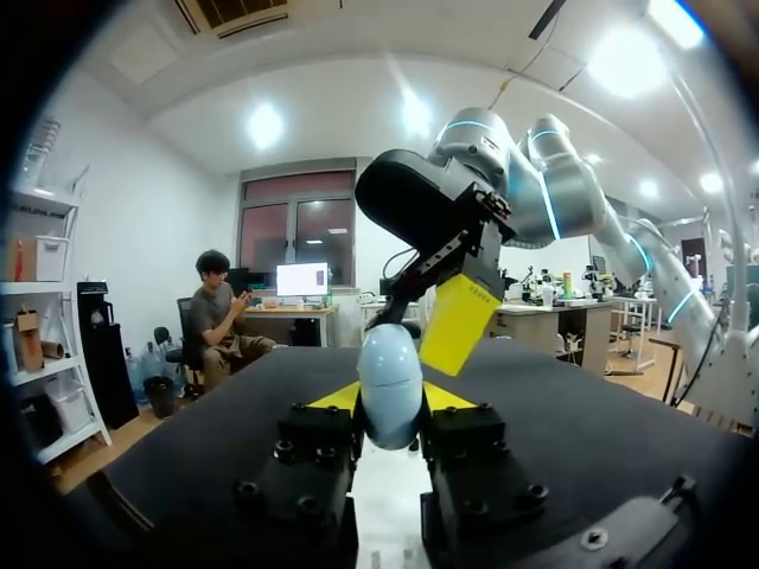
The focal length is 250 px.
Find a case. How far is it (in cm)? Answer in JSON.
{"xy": [390, 385], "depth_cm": 9.2}
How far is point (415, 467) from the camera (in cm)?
17.9
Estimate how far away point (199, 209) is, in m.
2.125
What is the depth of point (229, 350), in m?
1.352
